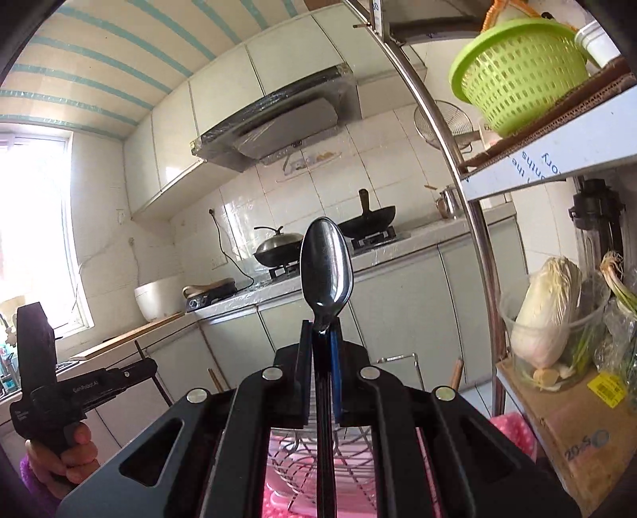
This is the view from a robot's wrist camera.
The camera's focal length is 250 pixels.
Report the depth value at pixel (299, 174).
[A] 2.975 meters [B] 1.494 meters

B

Report the depth value at pixel (480, 172).
[A] 0.064 meters [B] 0.292 meters [C] 0.137 meters

B

Report the depth value at pixel (404, 366).
[A] 0.583 meters [B] 0.930 meters

B

Report the depth value at pixel (293, 378).
[A] 0.079 meters [B] 0.054 meters

A

Report the depth value at pixel (368, 303).
[A] 0.928 meters [B] 0.621 meters [C] 1.386 meters [D] 2.070 meters

A

Report the depth value at pixel (446, 191).
[A] 1.023 meters [B] 0.707 meters

A

